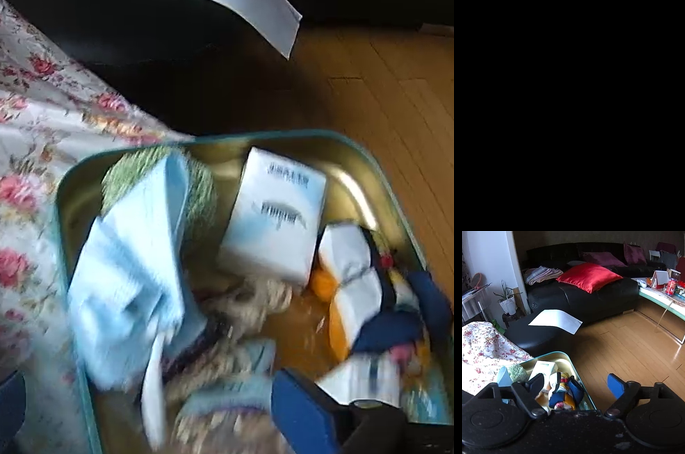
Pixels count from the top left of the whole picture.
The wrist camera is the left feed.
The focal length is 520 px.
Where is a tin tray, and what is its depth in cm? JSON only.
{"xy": [356, 152], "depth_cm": 30.2}
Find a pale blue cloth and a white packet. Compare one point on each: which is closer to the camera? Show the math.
Pale blue cloth: pixel (127, 276), depth: about 18.8 cm
White packet: pixel (276, 214), depth: about 27.8 cm
Compare the depths: 18.8 < 27.8
Closer to the camera: pale blue cloth
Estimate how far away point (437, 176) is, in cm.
84.3
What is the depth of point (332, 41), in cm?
98.9
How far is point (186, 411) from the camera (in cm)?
22.0
